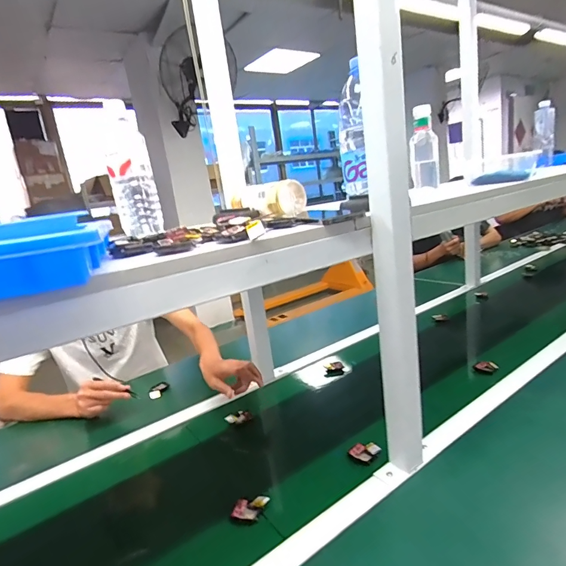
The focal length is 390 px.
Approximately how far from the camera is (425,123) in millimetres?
888

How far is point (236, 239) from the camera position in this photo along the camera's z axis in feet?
1.461

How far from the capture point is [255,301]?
2.971 feet

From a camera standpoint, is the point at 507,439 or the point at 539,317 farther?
the point at 539,317

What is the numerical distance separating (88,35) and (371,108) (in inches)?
99.21

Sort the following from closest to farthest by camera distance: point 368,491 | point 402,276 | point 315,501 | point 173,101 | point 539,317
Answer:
point 402,276, point 368,491, point 315,501, point 539,317, point 173,101

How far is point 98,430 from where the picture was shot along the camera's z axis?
2.952ft

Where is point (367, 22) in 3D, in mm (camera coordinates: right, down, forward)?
(103, -318, 471)

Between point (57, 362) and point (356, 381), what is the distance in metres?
0.827

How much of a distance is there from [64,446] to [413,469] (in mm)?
751

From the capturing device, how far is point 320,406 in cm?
97.8

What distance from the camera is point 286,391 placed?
0.988 meters

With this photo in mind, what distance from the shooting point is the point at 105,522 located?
1110 millimetres

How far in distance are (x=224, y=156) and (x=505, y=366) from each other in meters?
1.543

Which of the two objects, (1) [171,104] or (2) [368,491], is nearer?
(2) [368,491]

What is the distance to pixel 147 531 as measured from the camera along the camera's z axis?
1.149 meters

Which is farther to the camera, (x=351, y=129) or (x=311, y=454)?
(x=311, y=454)

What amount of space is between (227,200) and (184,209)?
1940mm

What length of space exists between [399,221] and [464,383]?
1682mm

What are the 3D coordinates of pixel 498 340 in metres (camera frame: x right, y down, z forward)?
(0.921, 0.243, 1.647)

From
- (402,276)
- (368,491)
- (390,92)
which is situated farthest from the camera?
(368,491)

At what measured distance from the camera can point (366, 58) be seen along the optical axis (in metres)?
0.485

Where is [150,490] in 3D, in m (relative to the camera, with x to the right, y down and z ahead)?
(-0.409, 0.638, 1.187)
